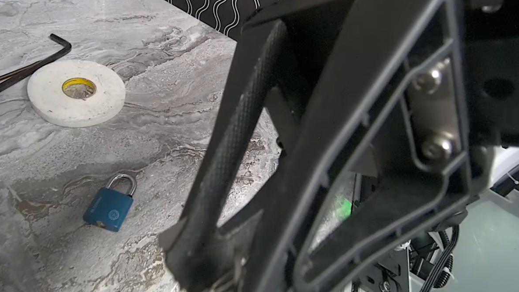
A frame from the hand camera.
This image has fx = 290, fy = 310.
If the camera rolled a half turn around its lens axis, which side of the image would the white tape roll at (75, 91) be on, right or left?
right
If the robot shifts sideways to the camera's left, does it go toward or away from the white tape roll at (75, 91)?
toward
Would a line sliding down from the top of the photo reach the white tape roll at (75, 91) before the blue padlock at (109, 205)?
yes
Which side of the photo is the blue padlock at (109, 205) not on, right or left?
right
When the blue padlock at (109, 205) is dragged toward the photo's centre, which side of it leads, left or right?
right
